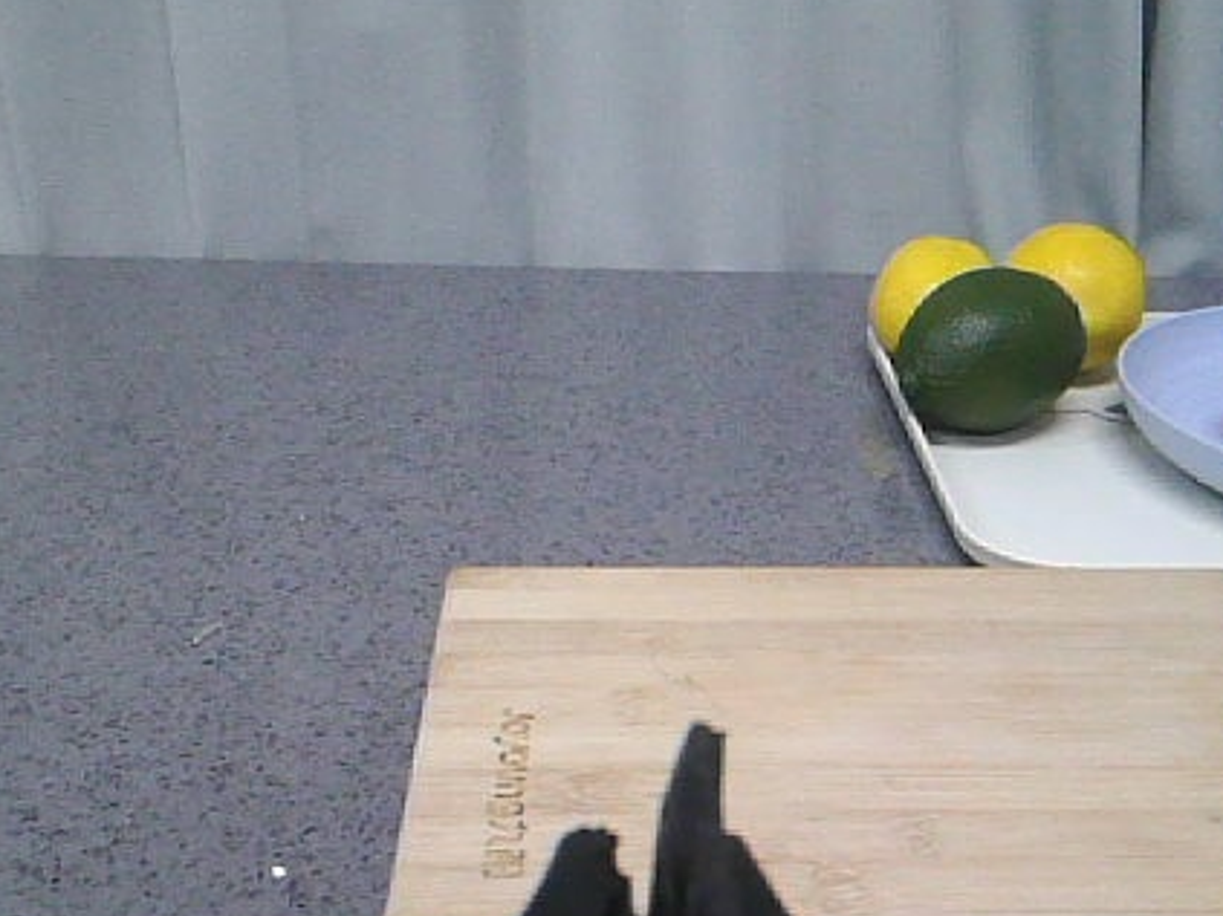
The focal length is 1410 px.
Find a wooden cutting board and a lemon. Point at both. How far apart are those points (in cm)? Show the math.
Wooden cutting board: pixel (1059, 807), depth ≈ 36.2 cm
Lemon: pixel (932, 258), depth ≈ 64.8 cm
Gap across the image ≈ 21.2 cm
Depth gap = 64.8 - 36.2 = 28.6 cm
Straight-line distance = √(gap across the image² + depth gap²) = √(21.2² + 28.6²) = 35.6 cm
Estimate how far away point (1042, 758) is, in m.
0.38
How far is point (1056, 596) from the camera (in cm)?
45.6
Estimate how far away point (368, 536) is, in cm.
51.7
